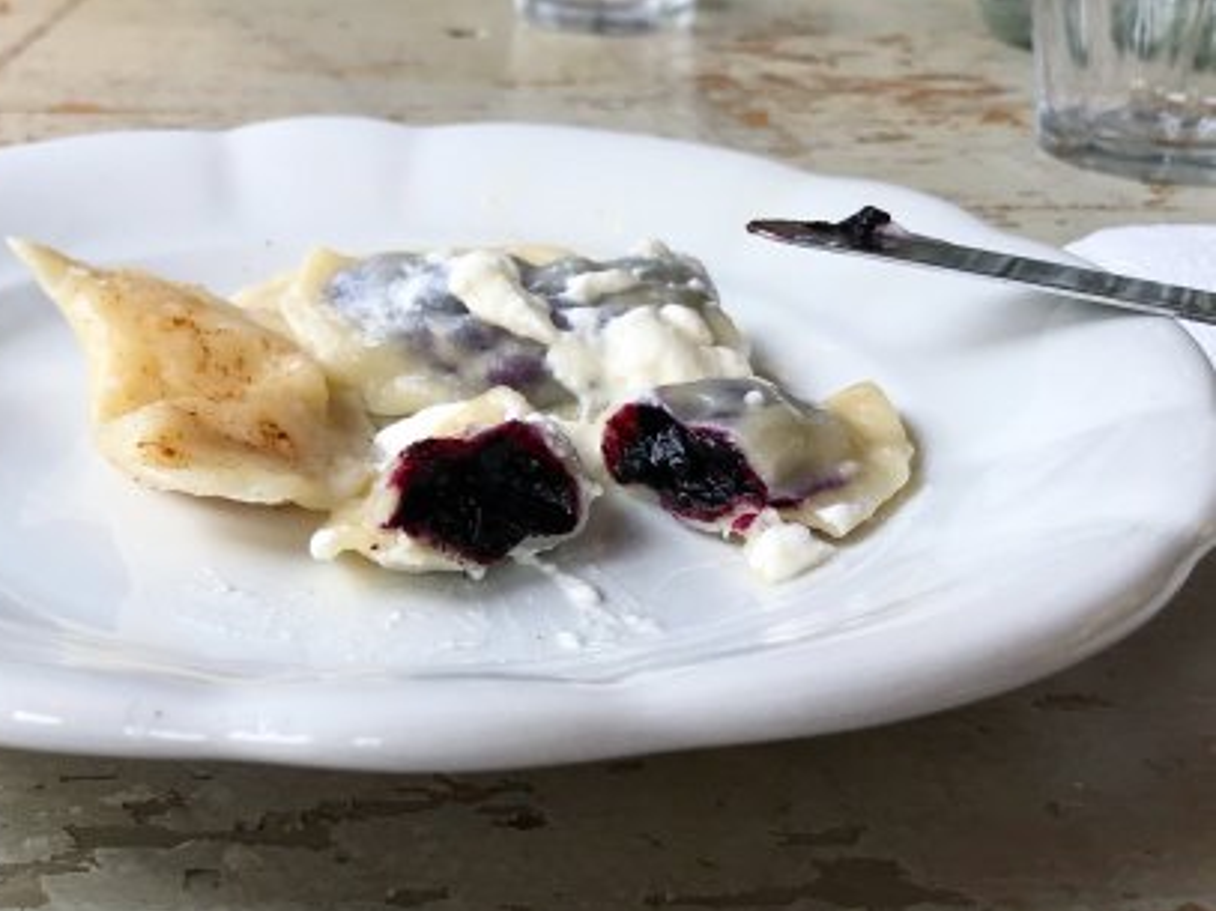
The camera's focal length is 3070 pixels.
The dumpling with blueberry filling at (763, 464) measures 38mm across.
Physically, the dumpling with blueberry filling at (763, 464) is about 63mm in length.
